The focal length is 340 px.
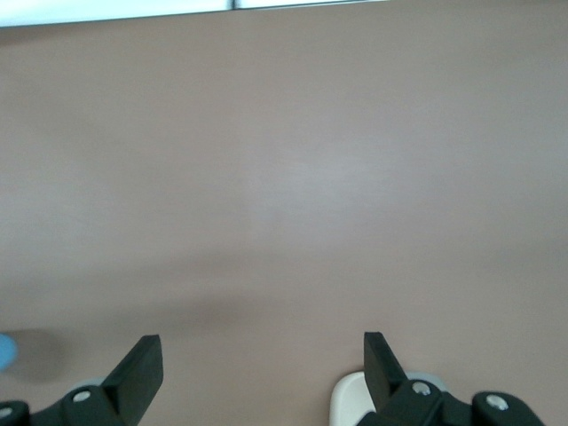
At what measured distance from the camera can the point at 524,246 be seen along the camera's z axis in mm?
579

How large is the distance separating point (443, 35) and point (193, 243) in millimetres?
538

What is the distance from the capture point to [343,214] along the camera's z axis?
0.564 metres

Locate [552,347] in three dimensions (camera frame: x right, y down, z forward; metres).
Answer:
(0.456, 0.228, 0.583)

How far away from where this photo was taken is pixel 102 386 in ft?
0.375

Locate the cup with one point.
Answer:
(5, 351)

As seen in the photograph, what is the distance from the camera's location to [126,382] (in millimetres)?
116

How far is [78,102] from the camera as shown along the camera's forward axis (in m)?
0.541

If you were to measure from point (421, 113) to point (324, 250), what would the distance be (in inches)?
11.01

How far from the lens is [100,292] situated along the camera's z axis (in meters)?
0.546

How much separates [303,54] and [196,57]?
172 mm

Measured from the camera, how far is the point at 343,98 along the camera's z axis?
562 millimetres

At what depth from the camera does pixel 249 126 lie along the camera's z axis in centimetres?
55.5

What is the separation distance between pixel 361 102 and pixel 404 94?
0.073m

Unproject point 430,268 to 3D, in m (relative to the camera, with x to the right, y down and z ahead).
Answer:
(0.242, 0.090, 0.572)
